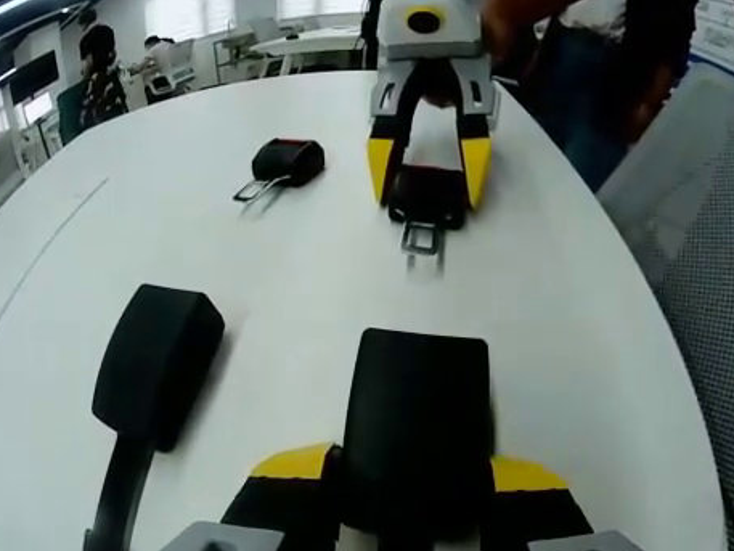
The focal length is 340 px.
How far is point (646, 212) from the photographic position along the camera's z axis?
0.683ft

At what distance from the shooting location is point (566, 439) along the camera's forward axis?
0.116 metres

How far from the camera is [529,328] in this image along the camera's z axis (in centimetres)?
15.9

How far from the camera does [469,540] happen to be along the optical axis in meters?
0.092

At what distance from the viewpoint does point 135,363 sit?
122 mm

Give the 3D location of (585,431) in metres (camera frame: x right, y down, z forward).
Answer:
(0.095, 0.068, 0.116)

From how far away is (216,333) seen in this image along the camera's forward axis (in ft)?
0.505

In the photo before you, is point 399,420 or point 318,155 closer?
point 399,420

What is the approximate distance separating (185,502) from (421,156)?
308 mm

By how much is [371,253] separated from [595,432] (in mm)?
156

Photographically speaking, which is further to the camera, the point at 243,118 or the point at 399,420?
the point at 243,118

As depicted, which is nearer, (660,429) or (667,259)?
(660,429)

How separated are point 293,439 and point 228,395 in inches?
1.50

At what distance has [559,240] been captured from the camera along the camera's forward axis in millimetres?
210

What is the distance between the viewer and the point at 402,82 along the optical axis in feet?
0.781

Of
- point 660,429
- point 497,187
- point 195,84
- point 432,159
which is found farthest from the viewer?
point 195,84

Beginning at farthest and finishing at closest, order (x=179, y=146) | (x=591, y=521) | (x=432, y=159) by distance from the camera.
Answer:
(x=179, y=146) > (x=432, y=159) > (x=591, y=521)

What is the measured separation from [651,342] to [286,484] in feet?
0.655

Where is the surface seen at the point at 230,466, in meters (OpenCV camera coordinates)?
(-0.059, 0.077, 0.117)

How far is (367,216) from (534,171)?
17.7 centimetres

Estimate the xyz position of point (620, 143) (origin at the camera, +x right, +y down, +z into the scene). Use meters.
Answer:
(0.646, -0.362, 0.661)

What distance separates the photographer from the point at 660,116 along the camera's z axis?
0.622 feet

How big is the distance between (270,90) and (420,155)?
40.2 cm
